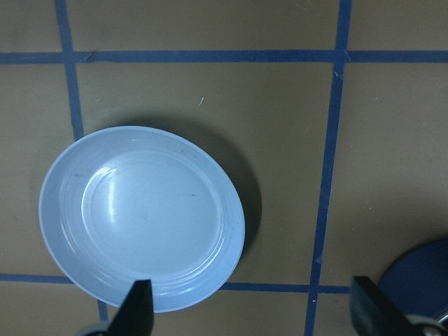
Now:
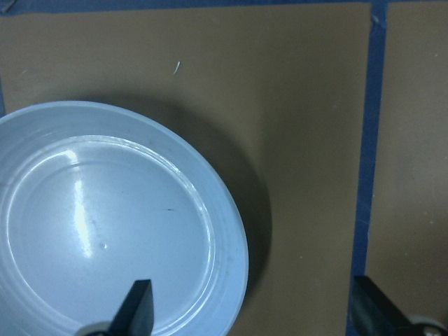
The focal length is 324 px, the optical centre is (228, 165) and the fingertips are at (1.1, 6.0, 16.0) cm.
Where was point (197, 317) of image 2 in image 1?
[210, 266]
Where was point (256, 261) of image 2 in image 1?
[250, 230]
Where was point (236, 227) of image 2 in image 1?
[237, 208]
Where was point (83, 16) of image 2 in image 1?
[139, 65]
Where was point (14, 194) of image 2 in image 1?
[88, 183]
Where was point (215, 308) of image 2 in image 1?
[221, 260]
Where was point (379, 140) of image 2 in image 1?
[335, 153]
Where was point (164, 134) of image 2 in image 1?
[191, 147]
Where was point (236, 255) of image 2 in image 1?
[236, 227]
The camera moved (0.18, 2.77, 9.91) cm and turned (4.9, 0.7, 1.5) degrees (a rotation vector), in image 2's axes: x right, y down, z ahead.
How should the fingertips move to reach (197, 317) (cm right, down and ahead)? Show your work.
In image 1: (210, 266)
Lens distortion: small
With the camera's turn undone = (210, 266) rotated by (-4.9, -0.7, -1.5) degrees = (209, 298)
Shift in y = 298 - 317 = -19 px
Pixels from centre = 298 - 165 = 133 px
Depth = (focal length · move down - pixels from centre · move ahead) / shift = (324 · 2.77 - 133 · 9.91) / (-19) = (897.48 - 1318.03) / (-19) = -420.55 / (-19) = 22.1 cm
Right of the camera = (x - centre x) · depth / focal length = (197 - 228) · 22.1 / 324 = -2.1 cm
Down from the camera = (y - centre y) · depth / focal length = (317 - 165) · 22.1 / 324 = 10.4 cm
Offset = (right, down, depth) - fingertips = (-2.1, 10.4, 22.1) - (1.1, 6.0, 16.0) = (-3.2, 4.4, 6.1) cm
Between the fingers? no
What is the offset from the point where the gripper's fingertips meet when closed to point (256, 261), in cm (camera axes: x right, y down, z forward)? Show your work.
In image 1: (250, 230)
Lens distortion: small
With the camera's turn undone = (250, 230) rotated by (-4.9, -0.7, -1.5) degrees = (249, 259)
Shift in x = 249 - 256 = -7 px, too small to triangulate
Estimated depth ≈ 22.6 cm
Right of the camera = (x - centre x) · depth / focal length = (256 - 228) · 22.6 / 324 = 2.0 cm
Down from the camera = (y - centre y) · depth / focal length = (261 - 165) · 22.6 / 324 = 6.7 cm
Offset = (right, down, depth) - fingertips = (2.0, 6.7, 22.6) - (1.1, 6.0, 16.0) = (0.9, 0.7, 6.6) cm
Between the fingers? no
